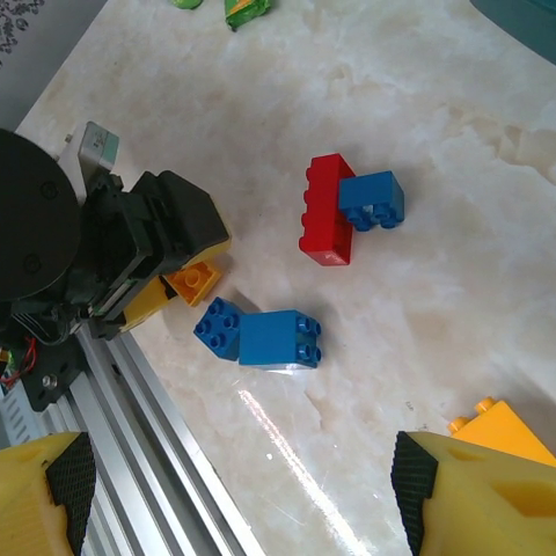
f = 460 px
Q: If this photo were mirrored horizontally, on which side of the red lego @ <326, 242> would the gripper appear, right or left?
Options: left | right
A: right
Q: Are both of these false from the camera's view: 'the red lego @ <326, 242> is left of the gripper' and 'the gripper is right of the red lego @ <326, 242>'?
Options: yes | no
A: yes
Q: If the image is read out row by row starting from the top, is the red lego @ <326, 242> reached before the small blue four-stud lego @ <217, 329>?
Options: yes | no
A: yes
Q: If a laser dot intended for the small blue four-stud lego @ <217, 329> fell on the blue brick @ <372, 199>, would the dot be off to the right or left of where it should be?
Options: right | left
A: right
Q: Viewing this photo on a small screen that starts at the top and scrolls down, which of the small blue four-stud lego @ <217, 329> or the red lego @ <326, 242> comes into view last?
Options: the red lego | the small blue four-stud lego
A: the small blue four-stud lego
Q: Is a rightward move in the image the correct choice for getting from the blue brick @ <372, 199> to the small blue four-stud lego @ <217, 329>?
Options: yes | no
A: no
